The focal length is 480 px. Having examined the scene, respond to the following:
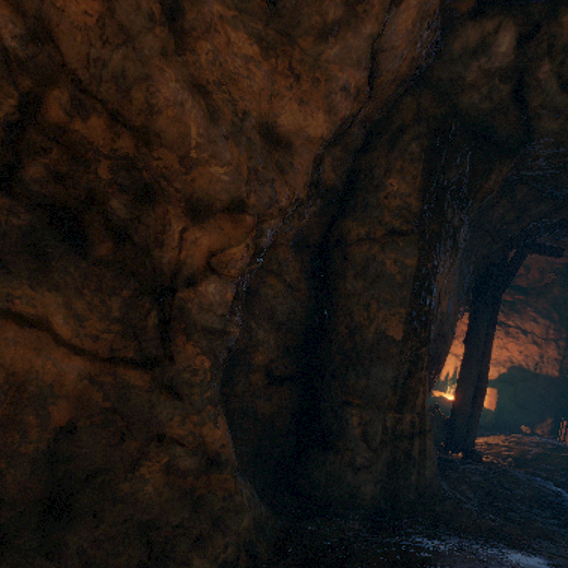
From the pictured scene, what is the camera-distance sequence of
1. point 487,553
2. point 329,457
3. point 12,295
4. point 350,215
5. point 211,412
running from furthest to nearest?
point 350,215 → point 329,457 → point 487,553 → point 211,412 → point 12,295

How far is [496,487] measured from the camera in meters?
6.59

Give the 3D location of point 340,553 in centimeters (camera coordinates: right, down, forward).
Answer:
(46, 222, 371)

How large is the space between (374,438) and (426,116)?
11.5ft

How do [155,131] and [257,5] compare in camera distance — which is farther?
[257,5]

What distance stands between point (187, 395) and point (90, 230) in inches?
62.2

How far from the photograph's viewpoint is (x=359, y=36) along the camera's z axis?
4.21m

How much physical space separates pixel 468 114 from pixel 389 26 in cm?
175

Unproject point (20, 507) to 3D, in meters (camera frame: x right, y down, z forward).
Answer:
(-1.69, 1.43, 2.95)

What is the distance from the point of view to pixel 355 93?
4.64 metres

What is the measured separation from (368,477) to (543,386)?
9862 mm

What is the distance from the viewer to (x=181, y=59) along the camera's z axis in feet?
11.6

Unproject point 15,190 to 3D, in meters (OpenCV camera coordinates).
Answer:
(-1.98, -0.67, 3.67)

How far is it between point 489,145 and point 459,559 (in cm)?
471

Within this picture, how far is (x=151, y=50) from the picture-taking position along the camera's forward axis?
10.5 feet

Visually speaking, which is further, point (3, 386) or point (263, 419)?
point (263, 419)

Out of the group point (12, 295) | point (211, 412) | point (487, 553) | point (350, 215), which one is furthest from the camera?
point (350, 215)

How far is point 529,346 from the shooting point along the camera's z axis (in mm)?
13116

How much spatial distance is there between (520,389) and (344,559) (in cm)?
1131

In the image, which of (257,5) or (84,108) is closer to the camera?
(84,108)

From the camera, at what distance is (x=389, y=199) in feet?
17.7

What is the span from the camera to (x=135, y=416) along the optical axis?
134 inches

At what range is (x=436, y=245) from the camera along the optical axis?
18.6ft
